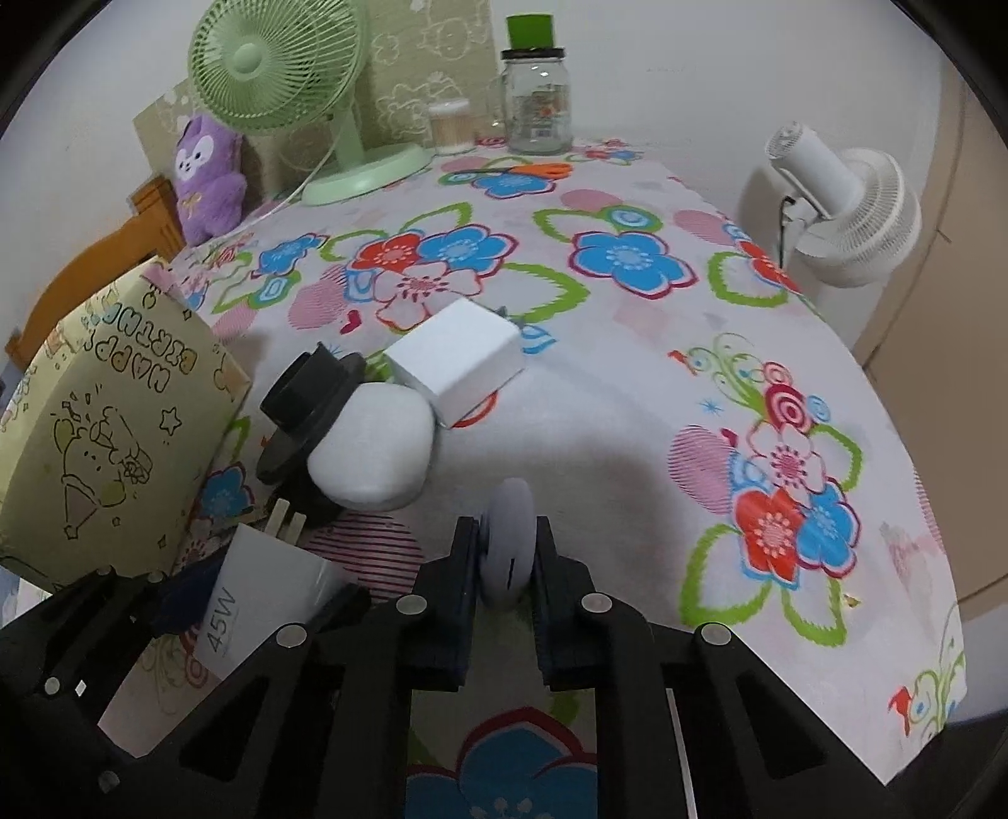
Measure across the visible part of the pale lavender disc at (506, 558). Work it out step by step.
True size ~ 3.5 cm
Endpoints: (506, 610), (508, 478)
Apparent size = sqrt((508 - 506)**2 + (610 - 478)**2) = 132 px
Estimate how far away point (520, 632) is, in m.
0.11
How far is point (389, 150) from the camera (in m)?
0.40
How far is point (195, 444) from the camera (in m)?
0.15
